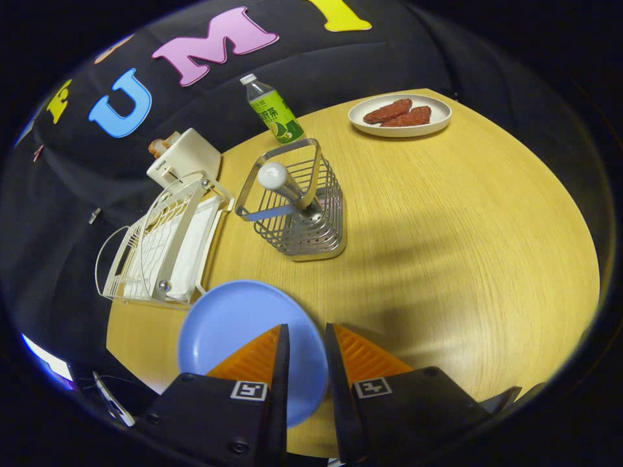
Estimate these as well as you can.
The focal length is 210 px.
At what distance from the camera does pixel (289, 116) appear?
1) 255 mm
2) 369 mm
2)
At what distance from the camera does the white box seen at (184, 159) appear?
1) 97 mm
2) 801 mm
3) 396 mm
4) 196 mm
3)
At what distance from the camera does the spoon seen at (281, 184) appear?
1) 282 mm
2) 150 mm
2)
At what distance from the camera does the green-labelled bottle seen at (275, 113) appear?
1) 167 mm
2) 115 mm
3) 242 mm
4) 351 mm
4)
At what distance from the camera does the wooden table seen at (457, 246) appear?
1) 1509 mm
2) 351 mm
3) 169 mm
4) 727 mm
3)
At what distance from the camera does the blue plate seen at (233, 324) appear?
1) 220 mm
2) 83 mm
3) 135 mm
1)
